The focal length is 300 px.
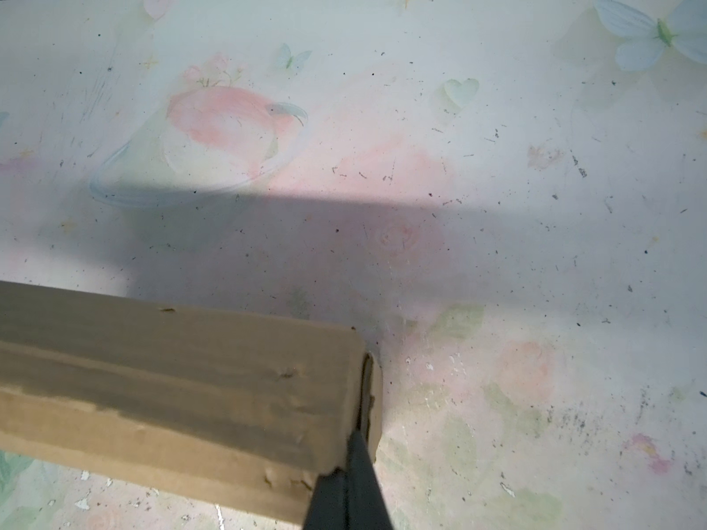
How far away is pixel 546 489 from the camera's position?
22.4 cm

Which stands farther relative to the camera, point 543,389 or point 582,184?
point 582,184

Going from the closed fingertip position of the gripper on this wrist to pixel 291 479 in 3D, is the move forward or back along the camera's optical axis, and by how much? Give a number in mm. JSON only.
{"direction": "back", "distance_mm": 17}

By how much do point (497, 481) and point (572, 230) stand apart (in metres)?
0.207

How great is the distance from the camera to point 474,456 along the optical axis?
0.236 meters

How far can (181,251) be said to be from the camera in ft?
1.042

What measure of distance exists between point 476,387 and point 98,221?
17.20 inches

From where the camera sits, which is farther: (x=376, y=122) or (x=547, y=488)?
(x=376, y=122)

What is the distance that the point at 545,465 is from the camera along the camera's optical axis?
228mm

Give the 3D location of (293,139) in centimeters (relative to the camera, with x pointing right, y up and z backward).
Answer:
(-6.6, 12.9, -33.4)

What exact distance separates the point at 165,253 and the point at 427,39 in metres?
0.362

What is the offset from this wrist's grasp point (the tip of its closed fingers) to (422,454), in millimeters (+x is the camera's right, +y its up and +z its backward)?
(60, -90, -148)

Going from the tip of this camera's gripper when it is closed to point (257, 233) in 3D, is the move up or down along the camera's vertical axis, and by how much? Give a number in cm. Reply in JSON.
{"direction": "up", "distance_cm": 8.4}

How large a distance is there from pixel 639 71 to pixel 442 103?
179mm

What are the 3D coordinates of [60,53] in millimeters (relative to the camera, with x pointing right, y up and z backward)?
(-418, 281, -423)

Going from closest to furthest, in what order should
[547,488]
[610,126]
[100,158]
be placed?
[547,488] → [610,126] → [100,158]

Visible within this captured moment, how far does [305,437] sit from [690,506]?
30.7cm

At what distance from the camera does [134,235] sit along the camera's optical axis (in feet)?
1.087

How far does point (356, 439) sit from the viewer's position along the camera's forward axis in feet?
0.285

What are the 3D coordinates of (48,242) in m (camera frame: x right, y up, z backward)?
(-0.365, 0.025, -0.346)

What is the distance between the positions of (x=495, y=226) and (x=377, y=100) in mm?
177

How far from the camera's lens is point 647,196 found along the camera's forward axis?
27.1 centimetres

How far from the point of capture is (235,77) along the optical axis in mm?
368

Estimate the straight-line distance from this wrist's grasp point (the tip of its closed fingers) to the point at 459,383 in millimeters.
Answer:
188

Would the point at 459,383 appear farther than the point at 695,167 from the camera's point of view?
No

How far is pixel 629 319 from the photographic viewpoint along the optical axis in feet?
0.812

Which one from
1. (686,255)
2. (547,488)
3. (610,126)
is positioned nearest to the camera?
(547,488)
